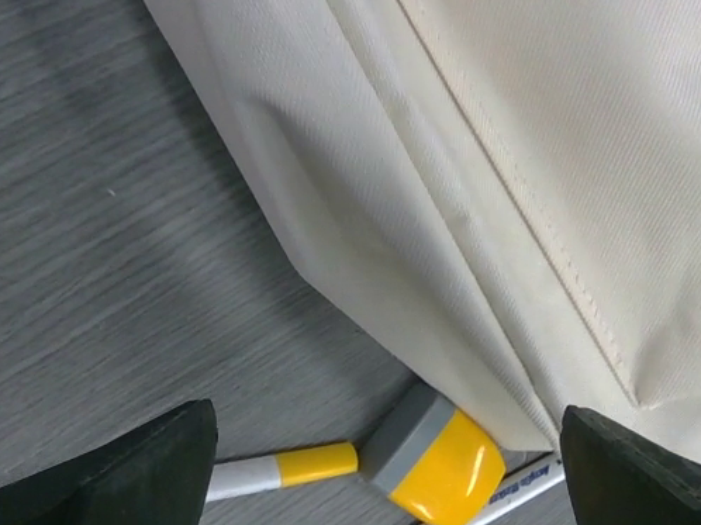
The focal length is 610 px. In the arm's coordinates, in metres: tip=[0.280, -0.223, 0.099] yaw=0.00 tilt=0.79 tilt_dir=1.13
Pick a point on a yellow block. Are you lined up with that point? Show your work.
Yellow block: at (448, 484)
Spot straight below the gripper: (299, 353)
Gap right in the image ≈ 0.052 m
Gap up in the image ≈ -0.053 m
Image right, in the arm's axes = (cos(yaw), sin(yaw)) = (cos(0.00), sin(0.00)) = (1.000, 0.000)
Image up, in the arm's axes = (-sin(yaw), cos(yaw)) = (0.000, 1.000)
Move = gap right × image right + gap up × image up = 0.052 × (1.000, 0.000) + (-0.053) × (0.000, 1.000) = (0.052, -0.053) m
New position = tip + move = (0.280, -0.223) + (0.052, -0.053) = (0.332, -0.276) m
Distance to move = √(0.052² + (-0.053)²) = 0.074 m
Lined up (within 0.02 m)? 0.074 ≥ 0.02, so no
